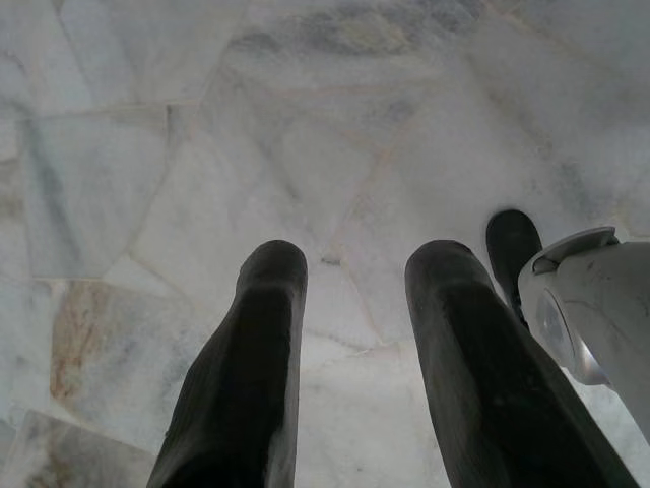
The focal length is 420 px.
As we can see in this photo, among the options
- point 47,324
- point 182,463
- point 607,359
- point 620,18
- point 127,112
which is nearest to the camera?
point 182,463

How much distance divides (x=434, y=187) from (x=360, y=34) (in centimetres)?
24.8

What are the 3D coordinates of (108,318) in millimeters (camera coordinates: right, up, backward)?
(-407, -139, -767)

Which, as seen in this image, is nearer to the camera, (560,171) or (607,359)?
(607,359)

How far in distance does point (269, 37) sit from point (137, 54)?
244mm

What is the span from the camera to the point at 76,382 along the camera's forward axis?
0.801m

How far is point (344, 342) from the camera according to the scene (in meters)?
0.657

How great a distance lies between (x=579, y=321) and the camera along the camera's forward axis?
0.228 meters

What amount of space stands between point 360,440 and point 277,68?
1.976 ft

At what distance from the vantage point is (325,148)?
0.632 metres

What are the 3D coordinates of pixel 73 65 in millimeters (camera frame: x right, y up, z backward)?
(-464, 324, -755)

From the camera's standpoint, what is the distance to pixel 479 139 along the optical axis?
1.903ft

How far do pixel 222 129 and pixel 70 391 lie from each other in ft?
1.947

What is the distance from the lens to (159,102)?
0.700 metres

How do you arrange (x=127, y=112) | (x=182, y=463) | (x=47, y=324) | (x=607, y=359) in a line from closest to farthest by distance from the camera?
(x=182, y=463), (x=607, y=359), (x=127, y=112), (x=47, y=324)

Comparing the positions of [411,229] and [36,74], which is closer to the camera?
[411,229]

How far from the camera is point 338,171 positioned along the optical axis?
63.1 cm

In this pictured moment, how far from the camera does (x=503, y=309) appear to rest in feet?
0.242

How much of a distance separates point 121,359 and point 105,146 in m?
0.389

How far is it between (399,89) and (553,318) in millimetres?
424

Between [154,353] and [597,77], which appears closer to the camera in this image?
[597,77]

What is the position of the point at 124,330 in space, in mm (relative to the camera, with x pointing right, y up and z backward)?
(-373, -160, -760)

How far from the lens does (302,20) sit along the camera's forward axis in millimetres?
623
